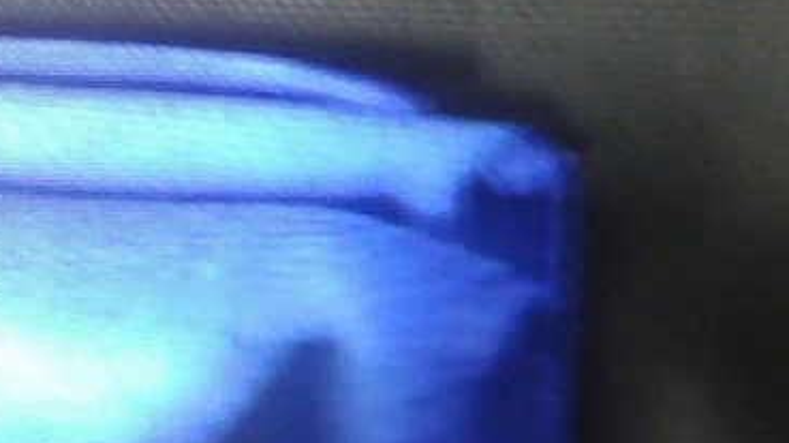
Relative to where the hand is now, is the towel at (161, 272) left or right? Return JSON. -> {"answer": "left"}
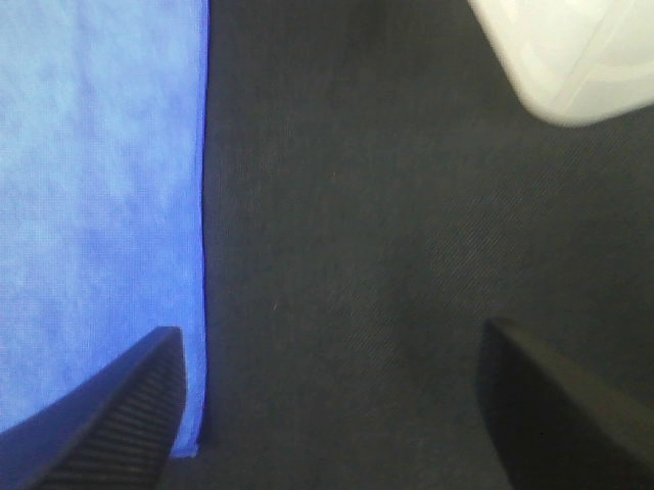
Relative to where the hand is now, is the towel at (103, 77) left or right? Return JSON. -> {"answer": "left"}
